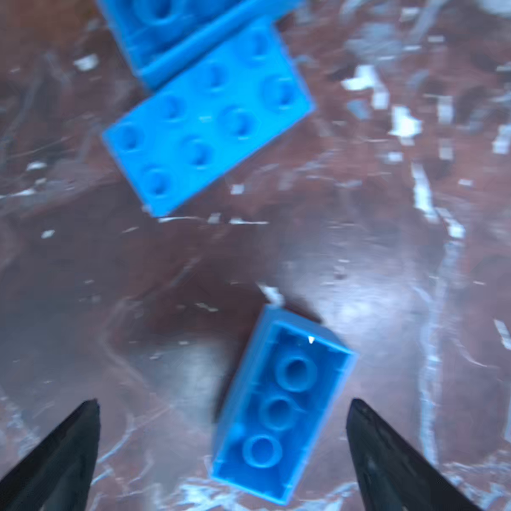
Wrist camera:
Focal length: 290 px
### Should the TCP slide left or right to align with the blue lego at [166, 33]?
Left

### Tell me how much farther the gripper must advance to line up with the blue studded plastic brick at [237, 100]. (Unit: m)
0.044 metres

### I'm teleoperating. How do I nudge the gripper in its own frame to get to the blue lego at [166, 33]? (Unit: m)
0.017 metres left, 0.106 metres up and 0.050 metres forward

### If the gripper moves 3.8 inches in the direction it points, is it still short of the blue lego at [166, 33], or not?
No

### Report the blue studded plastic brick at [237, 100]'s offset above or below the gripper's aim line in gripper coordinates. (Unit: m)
0.088 metres up

